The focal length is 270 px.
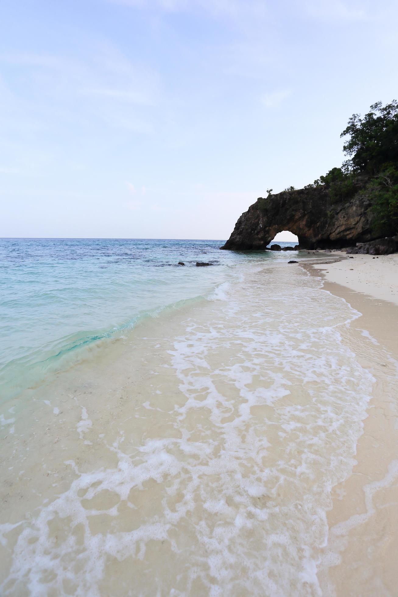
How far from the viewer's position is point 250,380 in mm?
4191

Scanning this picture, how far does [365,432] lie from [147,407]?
2.63 meters

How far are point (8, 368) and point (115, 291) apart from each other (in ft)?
22.3

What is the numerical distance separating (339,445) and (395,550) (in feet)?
3.26

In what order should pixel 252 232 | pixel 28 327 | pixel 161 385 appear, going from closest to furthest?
1. pixel 161 385
2. pixel 28 327
3. pixel 252 232

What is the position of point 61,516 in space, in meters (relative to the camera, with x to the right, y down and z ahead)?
(-1.13, 1.80, 2.19)

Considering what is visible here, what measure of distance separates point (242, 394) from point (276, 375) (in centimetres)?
78

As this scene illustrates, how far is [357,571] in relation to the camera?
1.73 meters

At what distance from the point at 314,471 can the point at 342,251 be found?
3715 cm

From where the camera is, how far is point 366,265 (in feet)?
61.2

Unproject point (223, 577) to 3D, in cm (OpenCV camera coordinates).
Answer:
(16, 184, 174)

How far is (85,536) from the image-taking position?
2.04 metres

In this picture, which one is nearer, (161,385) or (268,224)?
(161,385)

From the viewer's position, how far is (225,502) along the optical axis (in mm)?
2244

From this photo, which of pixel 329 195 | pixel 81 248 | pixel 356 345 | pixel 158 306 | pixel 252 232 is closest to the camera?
pixel 356 345

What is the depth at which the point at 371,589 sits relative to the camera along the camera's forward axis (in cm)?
163

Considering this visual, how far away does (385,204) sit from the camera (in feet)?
84.7

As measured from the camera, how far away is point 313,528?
78.7 inches

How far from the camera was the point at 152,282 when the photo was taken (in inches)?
567

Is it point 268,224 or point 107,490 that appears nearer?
point 107,490

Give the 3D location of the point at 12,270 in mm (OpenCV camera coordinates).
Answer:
(-12882, -1950, 18375)

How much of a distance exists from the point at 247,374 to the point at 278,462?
71.2 inches

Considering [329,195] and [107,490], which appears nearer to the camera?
[107,490]
